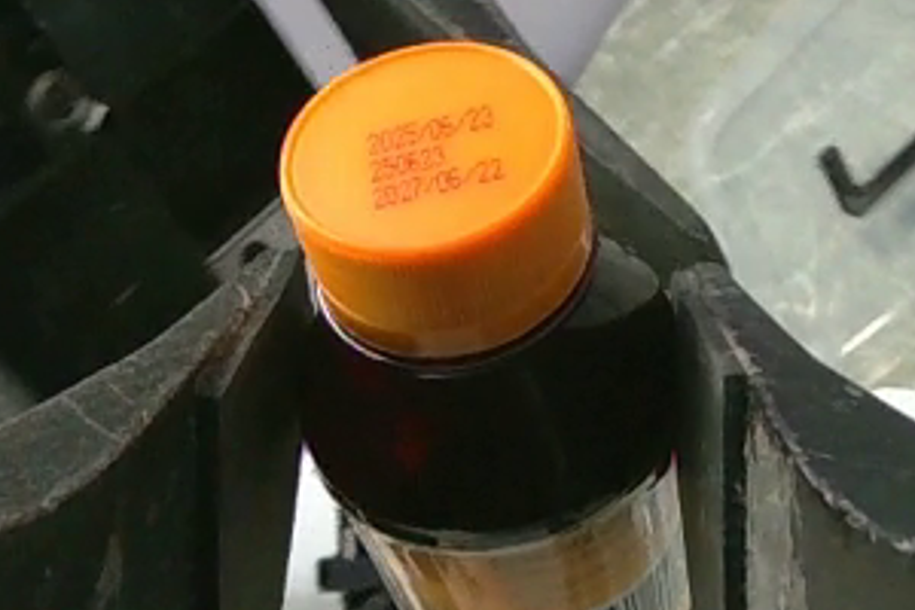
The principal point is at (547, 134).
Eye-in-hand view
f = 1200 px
Question: Give the black handle's coordinates in the camera frame, in centimetres, with axes x right, y up, z backward.
Answer: (12.6, -2.5, -48.0)

